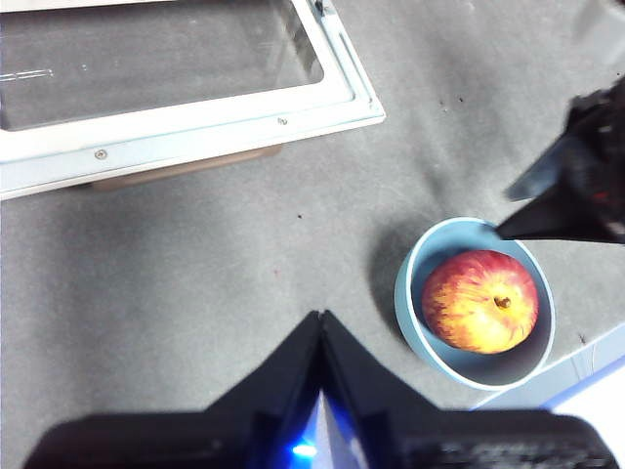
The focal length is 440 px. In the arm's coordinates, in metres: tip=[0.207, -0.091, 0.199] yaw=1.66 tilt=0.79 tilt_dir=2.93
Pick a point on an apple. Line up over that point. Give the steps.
Apple: pixel (479, 298)
Where the gripper would land: (240, 387)
Gap right in the picture: about 0.152 m
Gap up in the picture: about 0.056 m
Picture right, in the arm's axes = (cos(yaw), sin(yaw)) = (cos(1.66), sin(1.66)) = (-0.089, 0.996)
Picture up, in the arm's axes = (-sin(yaw), cos(yaw)) = (-0.996, -0.089)
Move = gap right * picture right + gap up * picture up = 0.152 * (-0.089, 0.996) + 0.056 * (-0.996, -0.089) = (-0.069, 0.146) m
Target = tip + move = (0.207, -0.091) + (-0.069, 0.146) = (0.138, 0.055) m
Length of the move = sqrt((-0.069)^2 + 0.146^2) = 0.161 m
Lined up to begin with (within 0.02 m)? 0.161 >= 0.02, so no
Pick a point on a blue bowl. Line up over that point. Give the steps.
Blue bowl: pixel (498, 371)
Where the gripper would land: (240, 387)
Gap right in the picture: about 0.180 m
Gap up in the picture: about 0.011 m
Picture right, in the arm's axes = (cos(yaw), sin(yaw)) = (cos(1.66), sin(1.66)) = (-0.089, 0.996)
Picture up, in the arm's axes = (-sin(yaw), cos(yaw)) = (-0.996, -0.089)
Move = gap right * picture right + gap up * picture up = 0.180 * (-0.089, 0.996) + 0.011 * (-0.996, -0.089) = (-0.027, 0.178) m
Target = tip + move = (0.207, -0.091) + (-0.027, 0.178) = (0.180, 0.087) m
Length of the move = sqrt((-0.027)^2 + 0.178^2) = 0.180 m
Lined up to begin with (within 0.02 m)? 0.180 >= 0.02, so no
